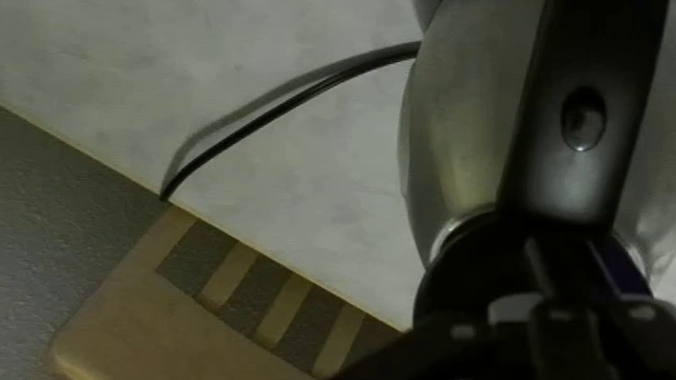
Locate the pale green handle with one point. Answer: I can't spot any pale green handle.
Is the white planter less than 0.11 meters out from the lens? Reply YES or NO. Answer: I don't see a white planter.
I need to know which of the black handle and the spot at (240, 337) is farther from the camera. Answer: It would be the spot at (240, 337).
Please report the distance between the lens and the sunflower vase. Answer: I don't see the sunflower vase anywhere in the frame.
